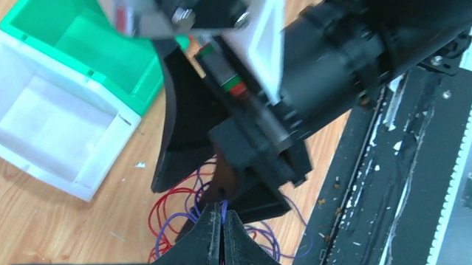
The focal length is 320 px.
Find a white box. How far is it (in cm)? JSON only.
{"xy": [23, 105], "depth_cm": 41.9}
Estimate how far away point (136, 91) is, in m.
0.382
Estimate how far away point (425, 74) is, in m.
0.452
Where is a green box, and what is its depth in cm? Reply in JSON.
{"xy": [57, 21], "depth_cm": 41.9}
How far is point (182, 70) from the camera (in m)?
0.161
